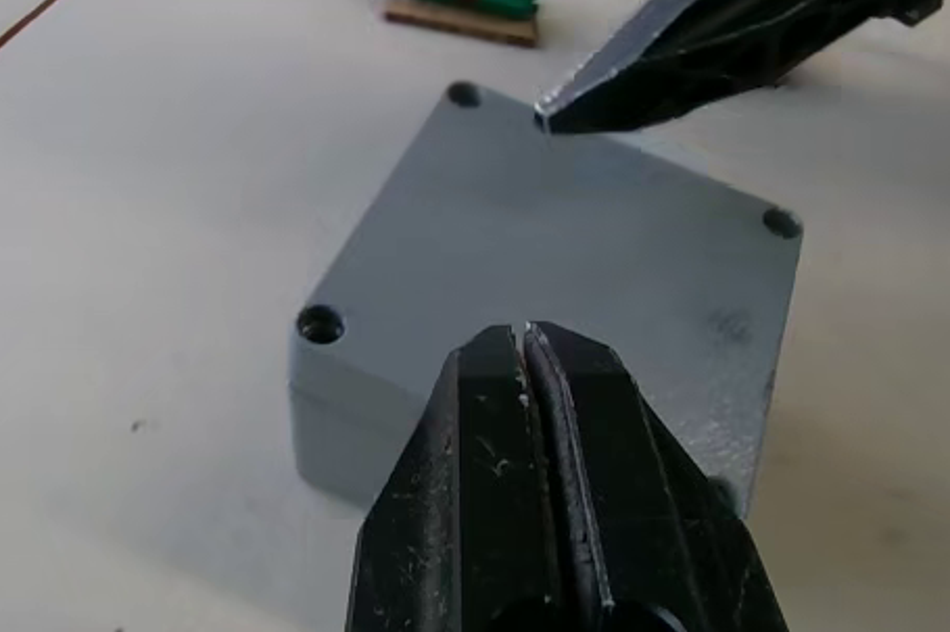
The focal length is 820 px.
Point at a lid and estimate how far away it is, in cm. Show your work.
Position in the image: (577, 232)
Edges: (356, 231), (769, 385)
Size in the image = sqrt((769 - 356)^2 + (385 - 231)^2) = 441 px
Real size ≈ 7.5 cm
Depth = focal length * real size / size in the image = 820 * 7.5 / 441 = 13.9 cm
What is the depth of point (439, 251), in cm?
14.3
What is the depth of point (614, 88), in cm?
14.2
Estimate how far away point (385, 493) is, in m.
0.068
